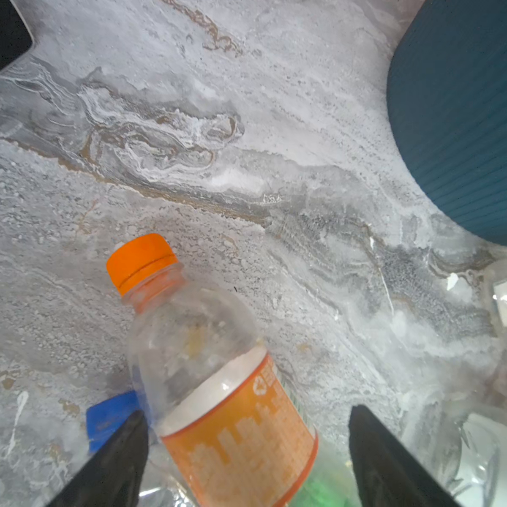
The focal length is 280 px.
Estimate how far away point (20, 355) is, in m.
0.150
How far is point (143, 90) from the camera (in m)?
0.186
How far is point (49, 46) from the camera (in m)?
0.181
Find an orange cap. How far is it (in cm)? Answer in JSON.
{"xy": [145, 254], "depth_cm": 12.8}
